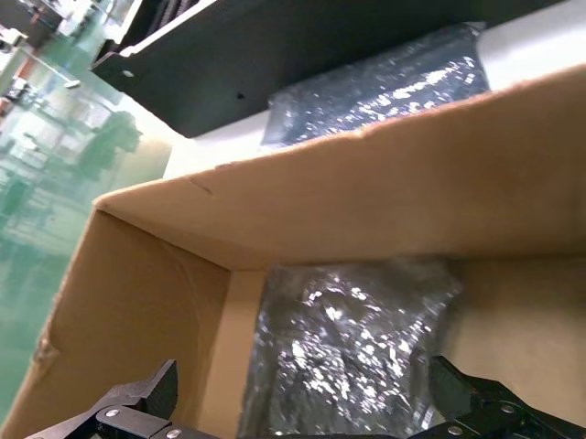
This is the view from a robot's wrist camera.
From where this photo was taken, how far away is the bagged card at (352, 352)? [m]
About 0.259 meters
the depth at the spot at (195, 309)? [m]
About 0.343 meters
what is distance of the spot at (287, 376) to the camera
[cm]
About 28.1 centimeters
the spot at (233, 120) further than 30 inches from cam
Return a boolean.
False
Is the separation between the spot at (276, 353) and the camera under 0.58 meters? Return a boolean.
True
